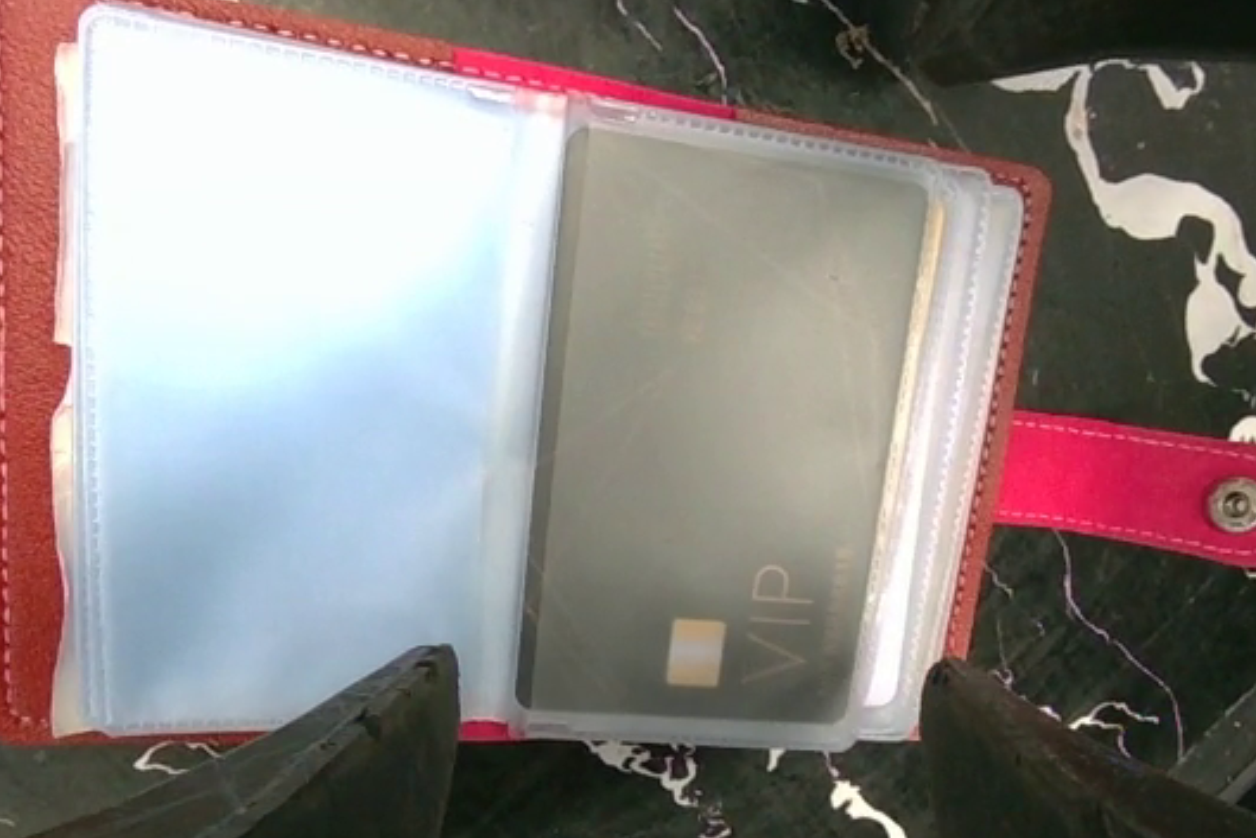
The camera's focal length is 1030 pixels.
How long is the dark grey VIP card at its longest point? 0.085 m.
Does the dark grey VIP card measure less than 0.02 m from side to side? No.
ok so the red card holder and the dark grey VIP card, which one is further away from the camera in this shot The red card holder.
